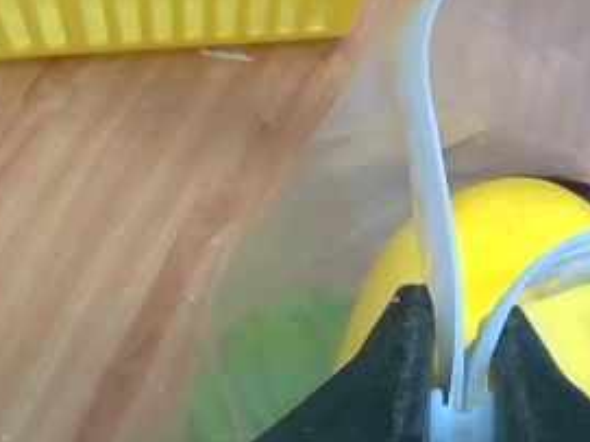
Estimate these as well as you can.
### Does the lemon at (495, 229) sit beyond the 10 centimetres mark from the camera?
yep

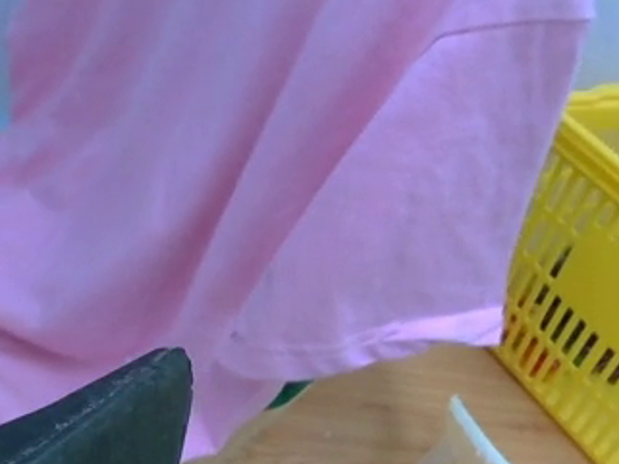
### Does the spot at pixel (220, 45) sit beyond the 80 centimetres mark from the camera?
nope

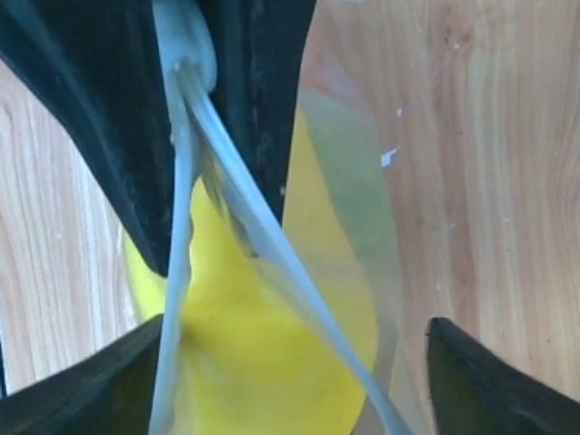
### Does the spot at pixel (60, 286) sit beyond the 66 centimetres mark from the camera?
nope

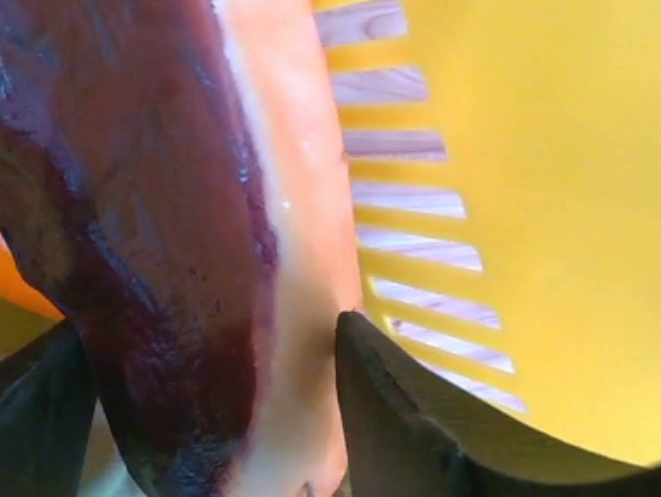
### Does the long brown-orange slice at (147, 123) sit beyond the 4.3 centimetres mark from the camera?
yep

